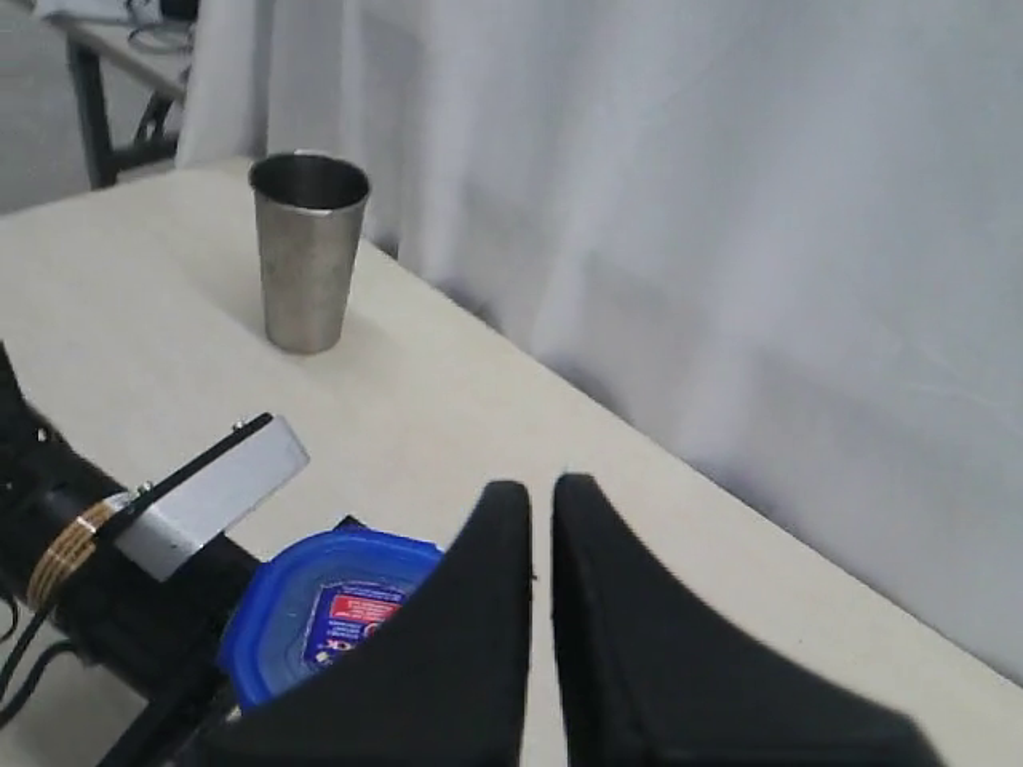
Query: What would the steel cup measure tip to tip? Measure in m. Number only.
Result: 0.173
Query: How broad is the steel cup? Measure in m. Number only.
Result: 0.076
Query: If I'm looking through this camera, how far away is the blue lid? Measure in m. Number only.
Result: 0.297
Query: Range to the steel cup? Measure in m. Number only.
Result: 0.626
